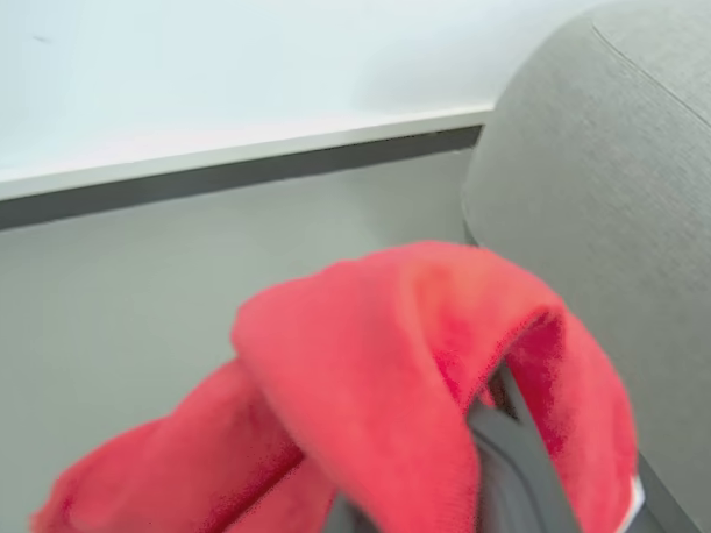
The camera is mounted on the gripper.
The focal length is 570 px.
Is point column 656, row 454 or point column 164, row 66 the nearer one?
Point column 656, row 454
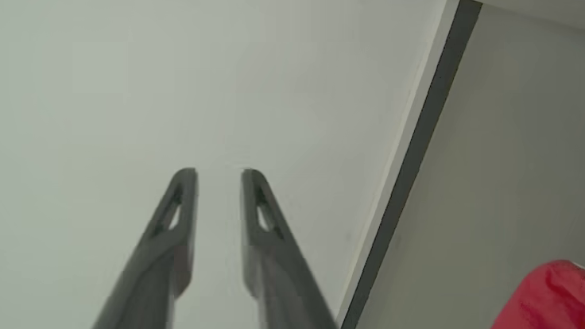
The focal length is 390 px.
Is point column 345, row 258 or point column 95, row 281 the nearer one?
Point column 95, row 281
